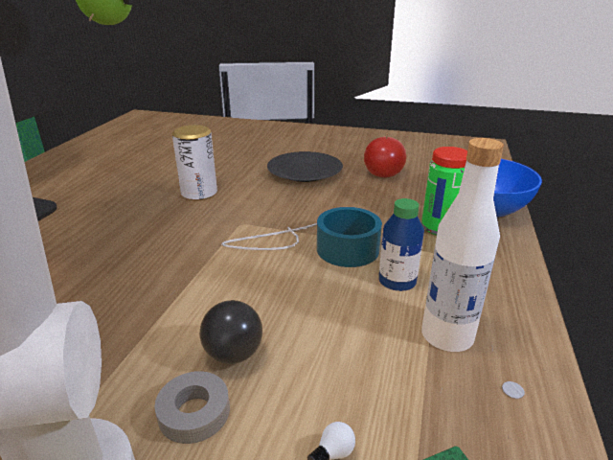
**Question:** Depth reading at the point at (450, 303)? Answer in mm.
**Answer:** 487

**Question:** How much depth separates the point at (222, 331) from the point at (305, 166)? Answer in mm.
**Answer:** 508

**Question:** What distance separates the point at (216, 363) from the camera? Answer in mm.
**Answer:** 502

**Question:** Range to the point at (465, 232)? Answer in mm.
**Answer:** 448

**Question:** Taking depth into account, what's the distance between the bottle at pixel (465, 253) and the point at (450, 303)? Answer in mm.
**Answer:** 63

